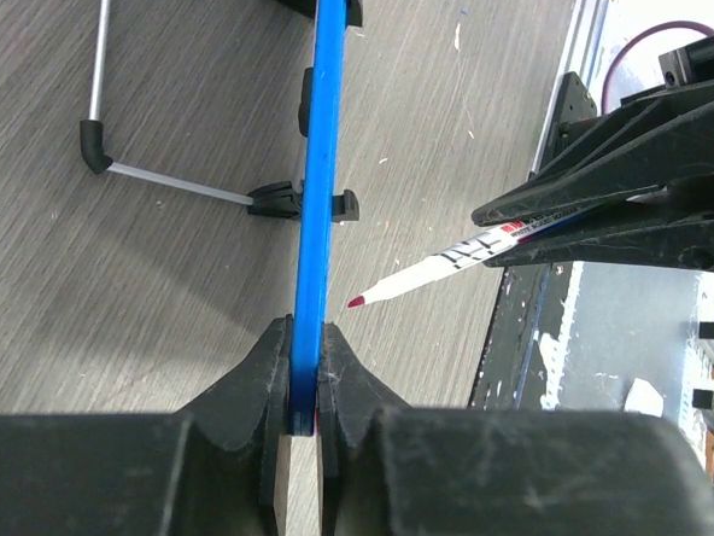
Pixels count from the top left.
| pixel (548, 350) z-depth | 53.9 cm. |
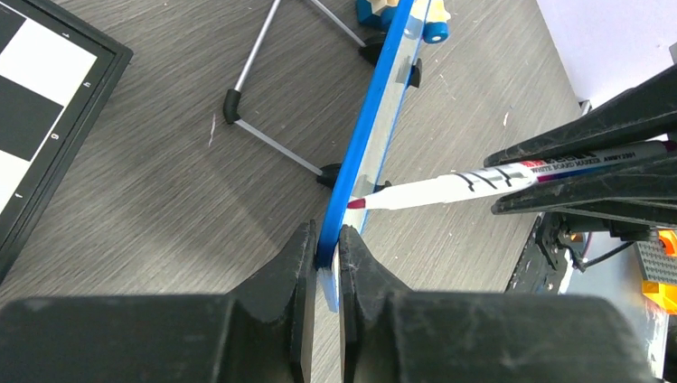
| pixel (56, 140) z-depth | 20.6 cm. |
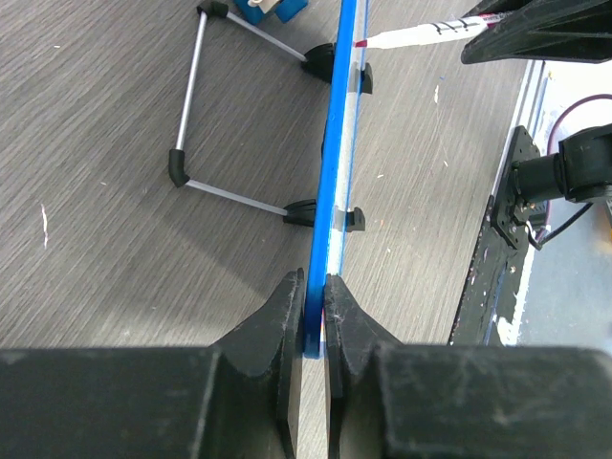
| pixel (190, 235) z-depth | 29.4 cm. |
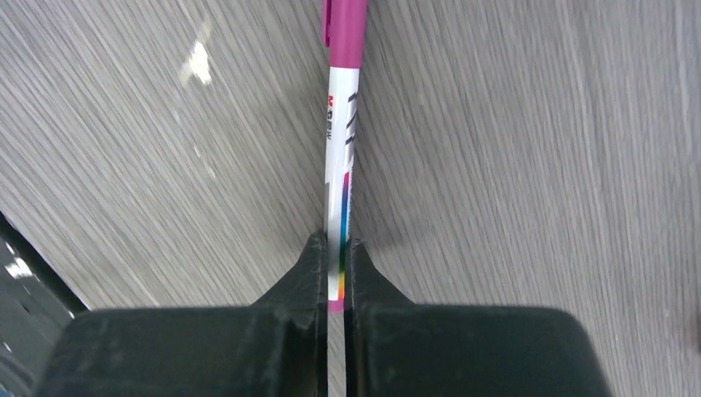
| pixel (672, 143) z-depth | 14.2 cm. |
